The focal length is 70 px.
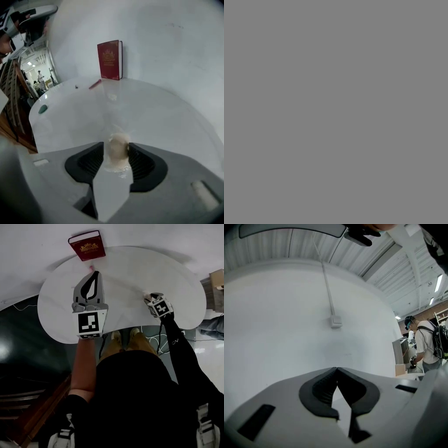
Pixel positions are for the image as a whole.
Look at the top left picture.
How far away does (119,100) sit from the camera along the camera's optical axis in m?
0.244

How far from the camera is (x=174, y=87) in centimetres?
23.8

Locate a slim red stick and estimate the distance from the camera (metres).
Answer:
(94, 84), 0.350 metres

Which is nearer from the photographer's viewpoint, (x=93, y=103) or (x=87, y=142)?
(x=87, y=142)

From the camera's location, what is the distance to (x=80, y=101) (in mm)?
263

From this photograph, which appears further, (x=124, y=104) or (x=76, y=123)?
(x=124, y=104)

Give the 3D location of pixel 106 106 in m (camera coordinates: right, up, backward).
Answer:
(-0.019, 0.019, -0.227)

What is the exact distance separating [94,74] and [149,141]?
0.699 meters

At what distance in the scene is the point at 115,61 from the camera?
308mm

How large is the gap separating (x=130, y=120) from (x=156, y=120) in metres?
0.084

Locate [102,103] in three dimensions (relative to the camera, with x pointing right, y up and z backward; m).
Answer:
(-0.036, 0.030, -0.240)

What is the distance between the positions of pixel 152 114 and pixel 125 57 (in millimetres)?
353

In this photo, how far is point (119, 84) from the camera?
1.113 feet

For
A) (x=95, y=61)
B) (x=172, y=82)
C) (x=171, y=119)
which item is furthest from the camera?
(x=95, y=61)

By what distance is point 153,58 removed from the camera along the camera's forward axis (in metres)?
0.227

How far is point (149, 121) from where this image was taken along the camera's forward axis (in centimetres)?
17.5

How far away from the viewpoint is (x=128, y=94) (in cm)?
26.7

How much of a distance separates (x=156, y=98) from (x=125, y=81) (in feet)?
0.663
